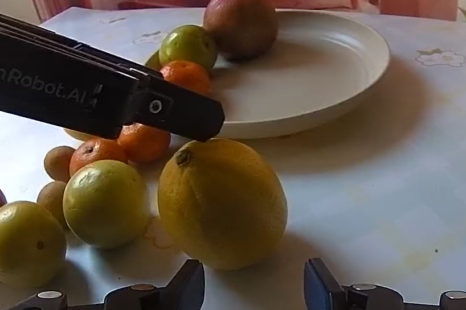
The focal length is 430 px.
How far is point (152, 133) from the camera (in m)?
0.27
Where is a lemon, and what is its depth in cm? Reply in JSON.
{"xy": [221, 198], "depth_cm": 14.9}
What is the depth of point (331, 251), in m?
0.20
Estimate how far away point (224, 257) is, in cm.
15.8
